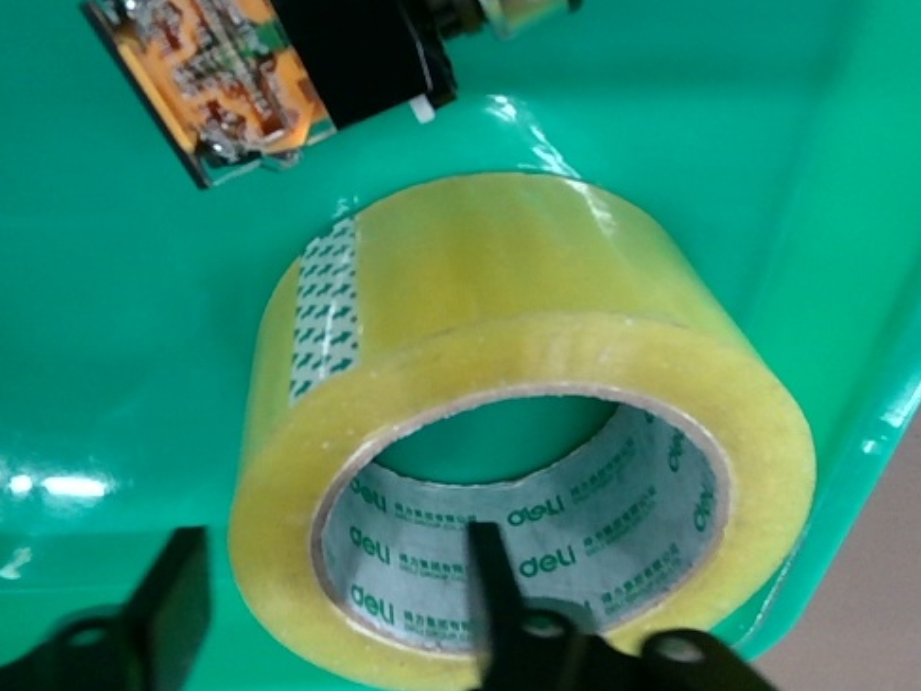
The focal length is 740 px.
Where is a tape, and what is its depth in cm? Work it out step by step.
Position in the image: (473, 292)
Edges: (237, 492), (757, 357)
Size in the image = √((757 − 237)² + (492 − 357)²) = 537 px
Actual size ≈ 9.1 cm
Depth = focal length × actual size / size in the image = 740 × 9.1 / 537 = 12.5 cm
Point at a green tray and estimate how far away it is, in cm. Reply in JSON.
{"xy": [19, 313], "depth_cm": 15.9}
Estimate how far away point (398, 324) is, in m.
0.119
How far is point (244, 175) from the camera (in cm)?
14.5
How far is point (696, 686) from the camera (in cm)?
9.7
